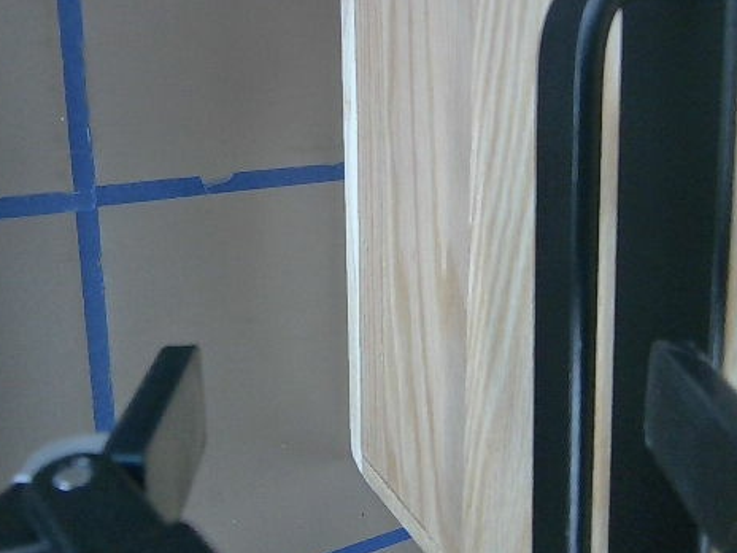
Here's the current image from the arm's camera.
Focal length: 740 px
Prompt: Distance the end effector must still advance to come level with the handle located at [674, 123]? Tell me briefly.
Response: Approximately 2.1 centimeters.

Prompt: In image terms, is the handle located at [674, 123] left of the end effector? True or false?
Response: false

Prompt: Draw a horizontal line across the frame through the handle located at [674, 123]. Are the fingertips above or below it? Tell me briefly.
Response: In the frame, the fingertips are below the handle located at [674, 123].

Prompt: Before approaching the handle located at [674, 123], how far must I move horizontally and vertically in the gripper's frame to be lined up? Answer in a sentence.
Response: Move 5.7 centimeters right and 5.0 centimeters up.

